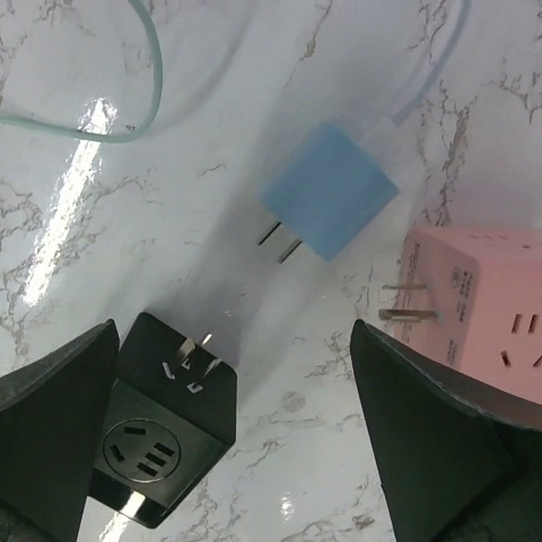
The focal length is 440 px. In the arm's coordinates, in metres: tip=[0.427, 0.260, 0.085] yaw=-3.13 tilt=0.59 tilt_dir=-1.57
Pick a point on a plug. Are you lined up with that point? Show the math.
Plug: at (332, 189)
Spot straight below the gripper: (232, 275)
Error right in the image ≈ 0.042 m
Error up in the image ≈ 0.045 m
Image right, in the arm's axes = (cos(yaw), sin(yaw)) = (cos(-3.13), sin(-3.13)) = (-1.000, -0.012)
Image up, in the arm's axes = (-sin(yaw), cos(yaw)) = (0.012, -1.000)
Move = error right * image right + error up * image up = 0.042 * (-1.000, -0.012) + 0.045 * (0.012, -1.000) = (-0.041, -0.046) m
Target = tip + move = (0.427, 0.260) + (-0.041, -0.046) = (0.386, 0.214) m
Length of the move = sqrt((-0.041)^2 + (-0.046)^2) = 0.062 m
Lined up (within 0.02 m)? 0.062 >= 0.02, so no
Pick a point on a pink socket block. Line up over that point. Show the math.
Pink socket block: at (515, 294)
Spot straight below the gripper: (232, 275)
Error right in the image ≈ 0.101 m
Error up in the image ≈ 0.010 m, after correcting for the viewing angle (in raw pixels, the point is below the landing spot)
Image right, in the arm's axes = (cos(yaw), sin(yaw)) = (cos(-3.13), sin(-3.13)) = (-1.000, -0.012)
Image up, in the arm's axes = (-sin(yaw), cos(yaw)) = (0.012, -1.000)
Move = error right * image right + error up * image up = 0.101 * (-1.000, -0.012) + 0.010 * (0.012, -1.000) = (-0.101, -0.011) m
Target = tip + move = (0.427, 0.260) + (-0.101, -0.011) = (0.326, 0.249) m
Length of the move = sqrt((-0.101)^2 + (-0.011)^2) = 0.102 m
Lined up to begin with (within 0.02 m)? 0.102 >= 0.02, so no
